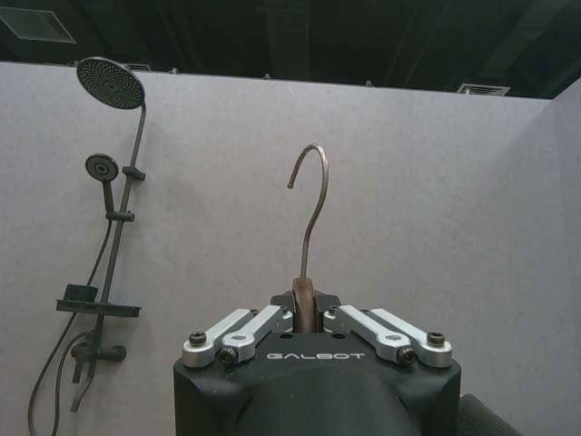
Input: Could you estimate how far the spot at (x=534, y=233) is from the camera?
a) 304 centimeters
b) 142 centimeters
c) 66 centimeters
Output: b
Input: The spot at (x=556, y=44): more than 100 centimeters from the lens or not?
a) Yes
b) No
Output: a
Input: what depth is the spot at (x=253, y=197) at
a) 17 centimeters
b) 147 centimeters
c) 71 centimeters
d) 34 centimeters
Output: b
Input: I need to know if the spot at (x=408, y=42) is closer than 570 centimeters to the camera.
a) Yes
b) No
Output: a
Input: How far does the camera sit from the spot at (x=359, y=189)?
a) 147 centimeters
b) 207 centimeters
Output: a
